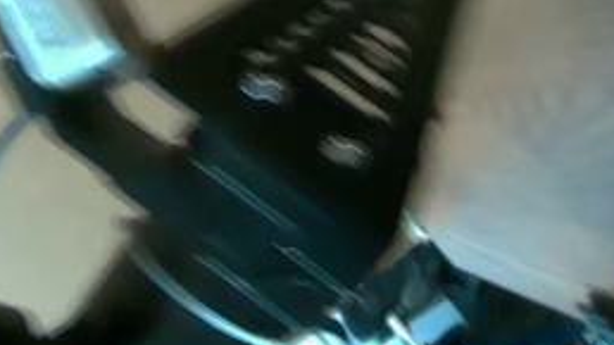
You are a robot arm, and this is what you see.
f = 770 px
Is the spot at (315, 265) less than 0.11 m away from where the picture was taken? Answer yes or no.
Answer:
No
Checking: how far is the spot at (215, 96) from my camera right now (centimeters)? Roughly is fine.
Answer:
15 cm
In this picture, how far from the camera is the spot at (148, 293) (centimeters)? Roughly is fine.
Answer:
20 cm
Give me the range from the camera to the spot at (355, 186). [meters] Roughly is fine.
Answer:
0.15 m
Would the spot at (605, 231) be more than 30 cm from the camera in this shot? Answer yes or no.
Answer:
Yes
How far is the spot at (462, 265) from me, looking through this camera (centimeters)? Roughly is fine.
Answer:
94 cm
